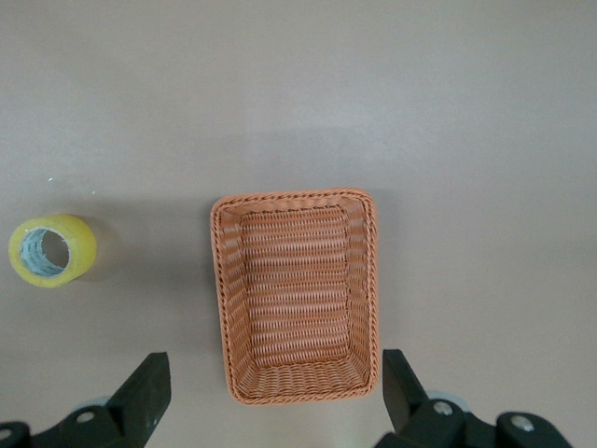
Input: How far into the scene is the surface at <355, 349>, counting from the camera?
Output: Approx. 61.2 cm
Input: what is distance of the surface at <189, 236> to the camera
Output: Approx. 59.5 cm
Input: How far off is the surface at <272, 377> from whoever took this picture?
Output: Approx. 61.7 cm
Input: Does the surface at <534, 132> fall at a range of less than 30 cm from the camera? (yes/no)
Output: No
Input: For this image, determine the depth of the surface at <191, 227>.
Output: Approx. 59.3 cm
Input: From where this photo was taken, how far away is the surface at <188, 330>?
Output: Approx. 61.9 cm
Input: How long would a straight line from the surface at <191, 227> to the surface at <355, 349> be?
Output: Approx. 34.3 cm
